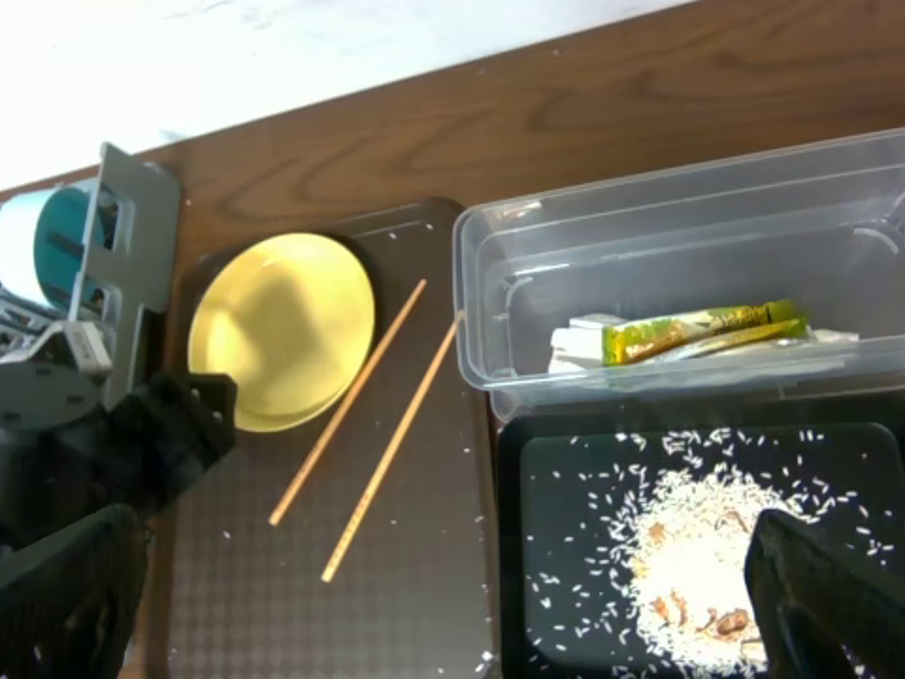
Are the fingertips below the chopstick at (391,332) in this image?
Yes
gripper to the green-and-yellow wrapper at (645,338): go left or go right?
Right
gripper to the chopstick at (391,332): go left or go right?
Left
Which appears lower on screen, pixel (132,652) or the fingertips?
Pixel (132,652)
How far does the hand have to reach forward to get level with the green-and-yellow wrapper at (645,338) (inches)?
12 inches
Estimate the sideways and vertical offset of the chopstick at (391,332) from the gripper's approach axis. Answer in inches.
Left 2 inches / down 6 inches
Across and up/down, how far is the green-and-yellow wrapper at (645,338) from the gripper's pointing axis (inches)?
Right 6 inches / down 4 inches
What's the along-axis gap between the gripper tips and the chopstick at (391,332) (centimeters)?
41 centimeters
